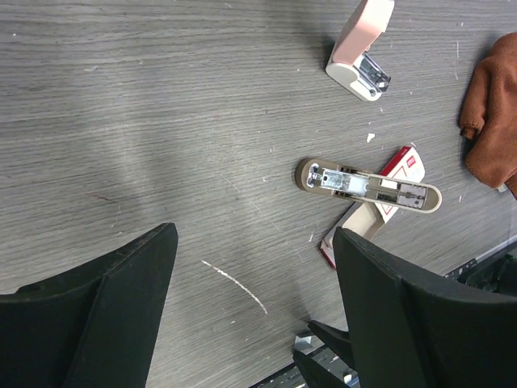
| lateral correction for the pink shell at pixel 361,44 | Right |
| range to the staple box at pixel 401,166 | 29.6 cm |
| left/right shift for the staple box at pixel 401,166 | Right by 13.6 cm |
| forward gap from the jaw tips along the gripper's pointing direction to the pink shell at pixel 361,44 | 11.7 cm |
